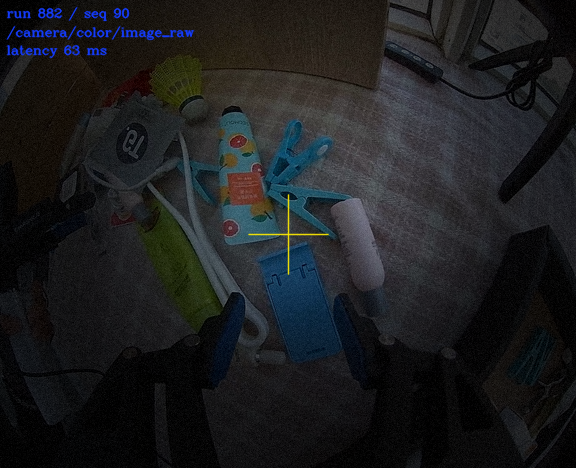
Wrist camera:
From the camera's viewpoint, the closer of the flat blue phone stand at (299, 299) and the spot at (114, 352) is the flat blue phone stand at (299, 299).
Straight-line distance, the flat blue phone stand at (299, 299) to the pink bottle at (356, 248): 1.9 inches.
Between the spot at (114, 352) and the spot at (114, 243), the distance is 5.2 inches.
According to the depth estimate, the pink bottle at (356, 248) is 4.8 inches from the camera.
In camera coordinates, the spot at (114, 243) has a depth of 7.5 inches.
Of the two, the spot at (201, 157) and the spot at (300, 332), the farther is the spot at (201, 157).
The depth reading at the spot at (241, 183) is 5.6 inches.
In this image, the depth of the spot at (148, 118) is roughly 5.4 inches.
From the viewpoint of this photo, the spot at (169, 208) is 6.0 inches away.
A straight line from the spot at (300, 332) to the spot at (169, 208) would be 5.2 inches long.
